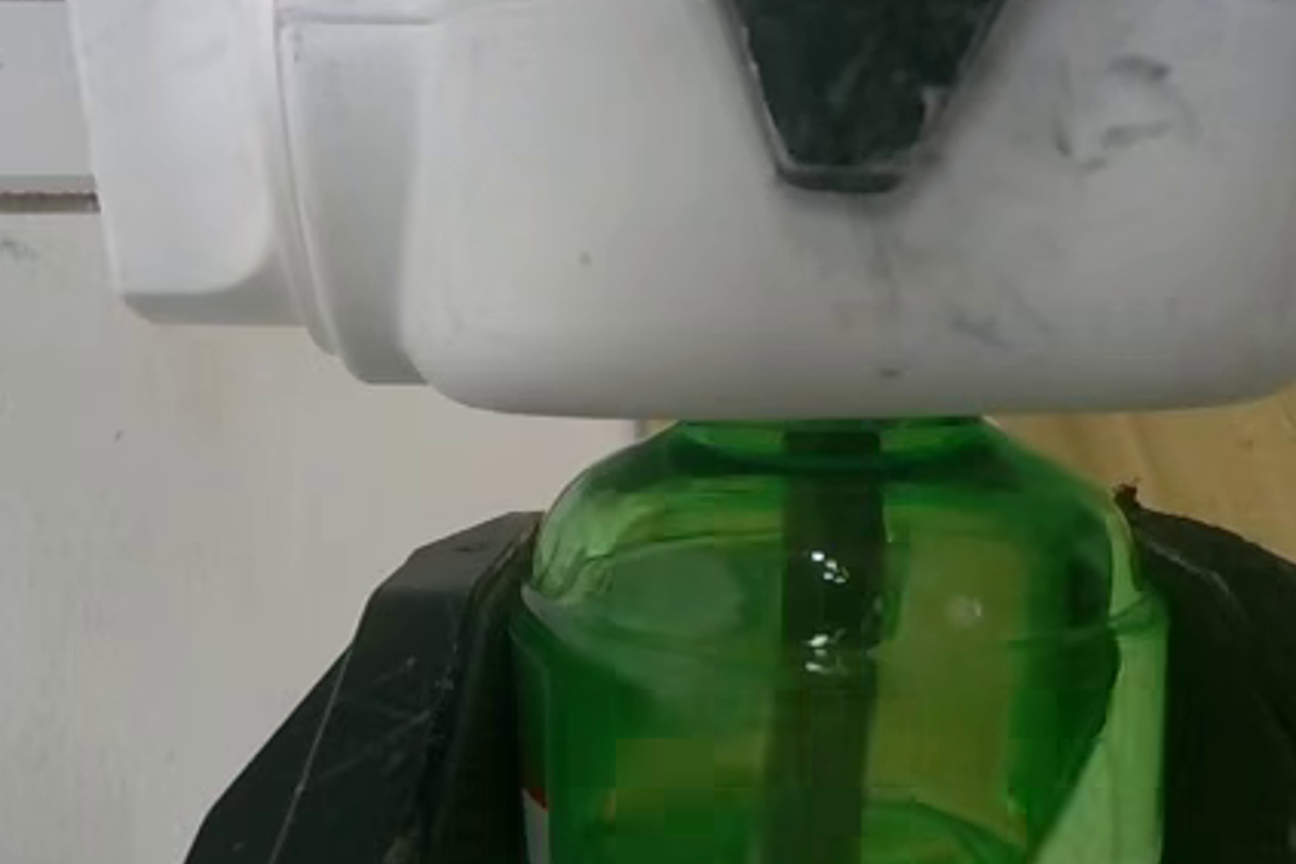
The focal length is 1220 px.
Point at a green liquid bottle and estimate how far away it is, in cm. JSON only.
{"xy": [841, 666], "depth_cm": 6.6}
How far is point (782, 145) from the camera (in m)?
0.05
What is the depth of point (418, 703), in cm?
6.8
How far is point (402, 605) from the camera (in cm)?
7.6
